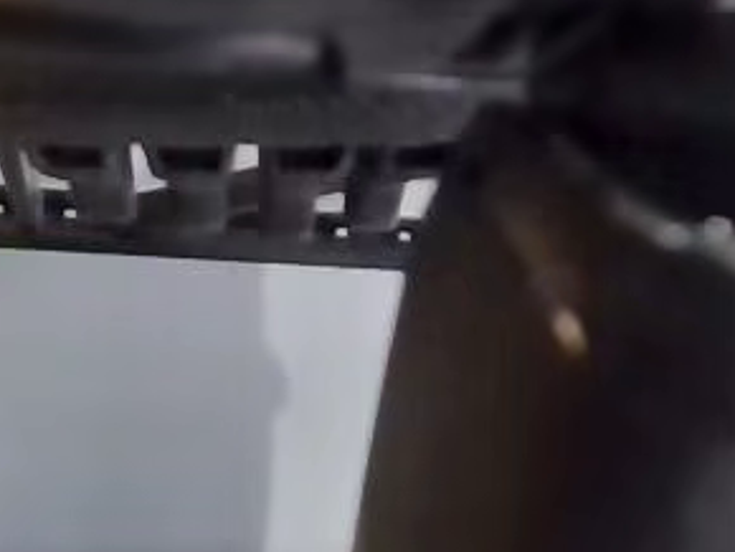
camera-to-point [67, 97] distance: 0.063 m.
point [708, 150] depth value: 0.056 m.
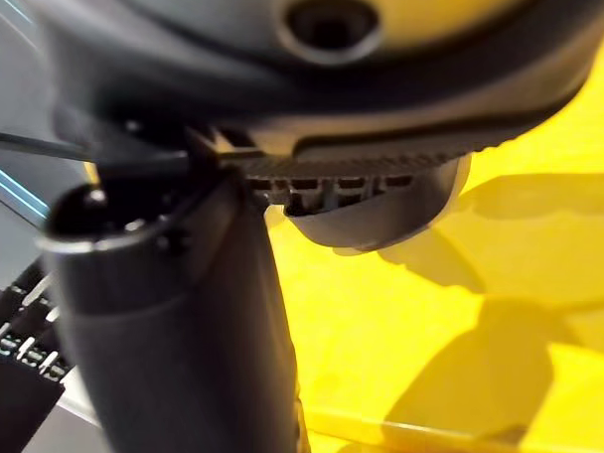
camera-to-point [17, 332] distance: 0.257 m.
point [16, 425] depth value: 0.244 m.
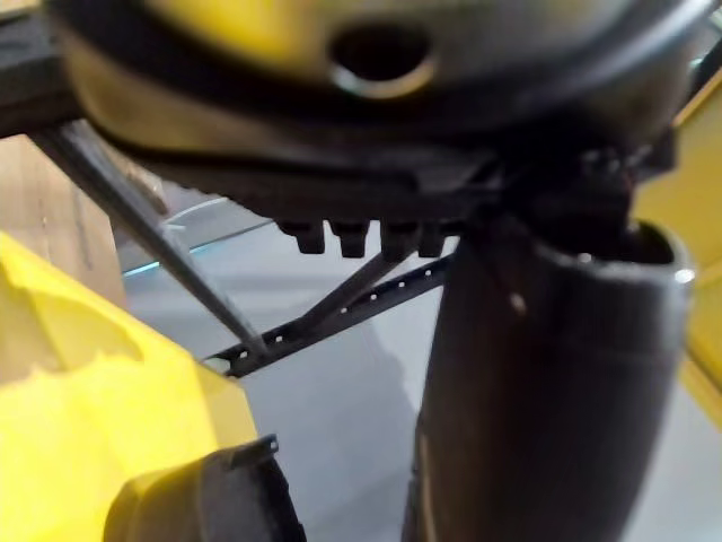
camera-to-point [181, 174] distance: 0.055 m.
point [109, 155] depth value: 0.172 m.
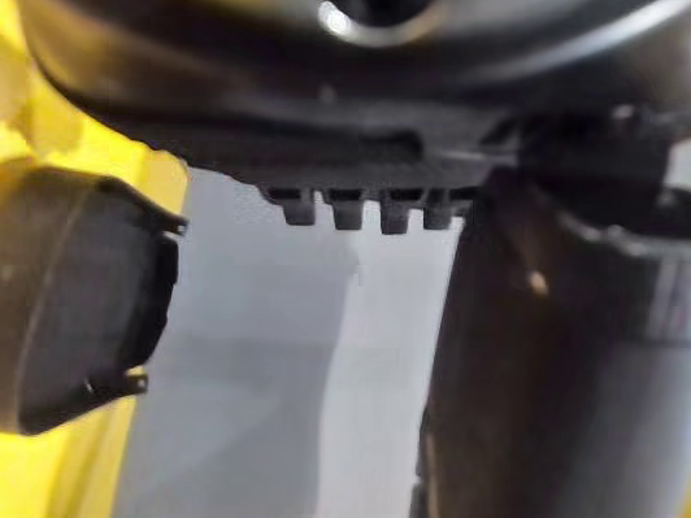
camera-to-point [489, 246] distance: 0.057 m.
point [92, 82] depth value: 0.057 m.
